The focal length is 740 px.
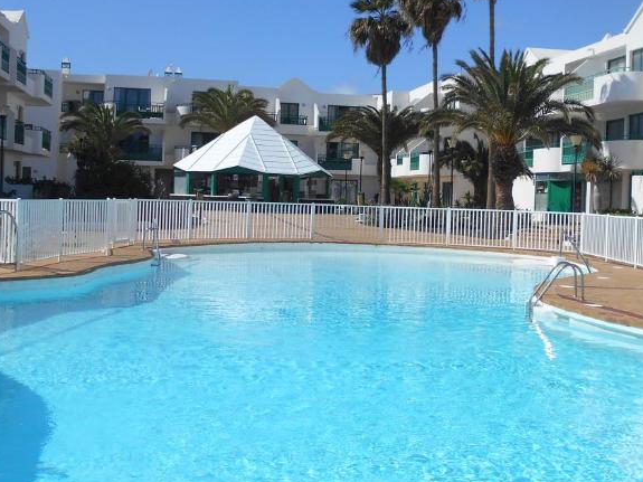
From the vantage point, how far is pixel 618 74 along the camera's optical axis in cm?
3051

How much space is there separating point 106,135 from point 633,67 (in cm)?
2815

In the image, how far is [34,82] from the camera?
38.5 meters

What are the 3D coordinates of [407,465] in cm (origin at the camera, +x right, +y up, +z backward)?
(67, -175, -582)

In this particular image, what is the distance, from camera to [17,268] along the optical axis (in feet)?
43.5

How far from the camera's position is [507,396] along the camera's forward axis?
7628 mm

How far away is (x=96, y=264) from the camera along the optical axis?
1506 cm

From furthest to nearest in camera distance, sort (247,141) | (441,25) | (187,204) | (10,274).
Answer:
(441,25) > (247,141) > (187,204) > (10,274)

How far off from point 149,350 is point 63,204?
272 inches

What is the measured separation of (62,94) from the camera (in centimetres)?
5280

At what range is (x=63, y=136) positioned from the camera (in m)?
51.8

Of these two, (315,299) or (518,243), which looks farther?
(518,243)

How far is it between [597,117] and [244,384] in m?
30.5

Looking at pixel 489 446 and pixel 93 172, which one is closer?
pixel 489 446

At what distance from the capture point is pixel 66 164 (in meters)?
51.5

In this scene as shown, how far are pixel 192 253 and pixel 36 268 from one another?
24.3 ft

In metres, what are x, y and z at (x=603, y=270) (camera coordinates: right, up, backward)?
(6.45, -0.66, -16.69)

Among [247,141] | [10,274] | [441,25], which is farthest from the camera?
[441,25]

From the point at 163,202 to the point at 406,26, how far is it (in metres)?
18.6

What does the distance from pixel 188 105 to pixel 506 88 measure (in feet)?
101

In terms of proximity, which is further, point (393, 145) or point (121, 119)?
point (121, 119)

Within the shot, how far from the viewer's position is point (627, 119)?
3258 cm

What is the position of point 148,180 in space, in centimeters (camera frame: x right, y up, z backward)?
(-1003, 353, -4283)
